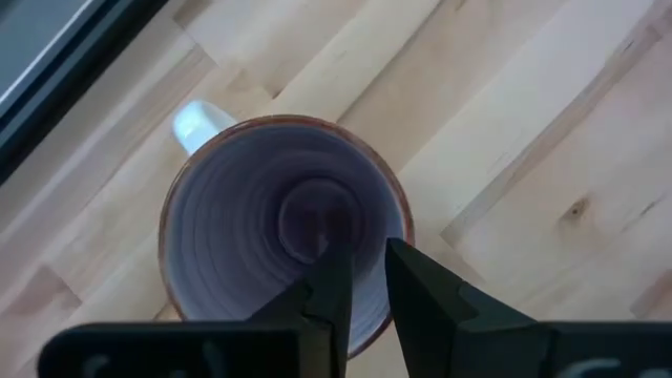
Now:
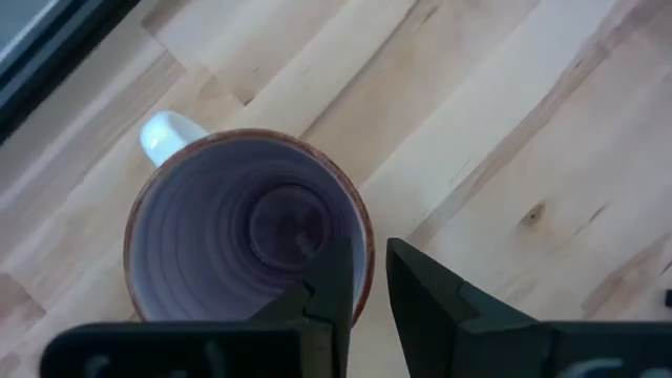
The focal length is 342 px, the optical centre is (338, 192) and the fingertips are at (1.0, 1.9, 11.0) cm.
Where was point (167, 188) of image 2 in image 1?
[200, 177]
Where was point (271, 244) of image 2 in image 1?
[300, 238]
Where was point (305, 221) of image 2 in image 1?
[334, 215]
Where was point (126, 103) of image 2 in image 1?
[159, 96]
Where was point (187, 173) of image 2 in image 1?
[219, 162]
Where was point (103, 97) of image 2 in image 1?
[137, 90]
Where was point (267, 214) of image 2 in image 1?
[296, 208]
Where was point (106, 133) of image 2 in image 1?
[139, 128]
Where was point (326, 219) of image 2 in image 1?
[356, 214]
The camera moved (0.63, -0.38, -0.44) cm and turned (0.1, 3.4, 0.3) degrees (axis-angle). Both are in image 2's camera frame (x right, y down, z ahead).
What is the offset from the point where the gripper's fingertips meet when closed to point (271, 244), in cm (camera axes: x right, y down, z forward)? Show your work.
In image 1: (300, 238)
Lens distortion: small
With the camera's turn undone = (300, 238) rotated by (-0.1, -3.4, -0.3) degrees = (280, 239)
Disparity in x = 280 − 271 = 9 px, too small to triangulate
Estimated depth ≈ 19.9 cm
Right of the camera = (x − centre x) × depth ÷ focal length = (271 − 338) × 19.9 ÷ 342 = -3.9 cm
Down from the camera = (y − centre y) × depth ÷ focal length = (244 − 192) × 19.9 ÷ 342 = 3.0 cm
Offset = (right, down, depth) − fingertips = (-3.9, 3.0, 19.9) − (1.0, 1.9, 11.0) = (-4.9, 1.1, 8.9) cm
Between the fingers? no
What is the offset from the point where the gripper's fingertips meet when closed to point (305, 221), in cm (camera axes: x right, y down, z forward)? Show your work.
In image 1: (334, 215)
Lens distortion: small
With the camera's turn undone = (334, 215) rotated by (-0.1, -3.4, -0.3) degrees = (314, 216)
Disparity in x = 314 − 305 = 9 px, too small to triangulate
Estimated depth ≈ 19.8 cm
Right of the camera = (x − centre x) × depth ÷ focal length = (305 − 338) × 19.8 ÷ 342 = -1.9 cm
Down from the camera = (y − centre y) × depth ÷ focal length = (221 − 192) × 19.8 ÷ 342 = 1.7 cm
Offset = (right, down, depth) − fingertips = (-1.9, 1.7, 19.8) − (1.0, 1.9, 11.0) = (-2.9, -0.2, 8.8) cm
Between the fingers? no
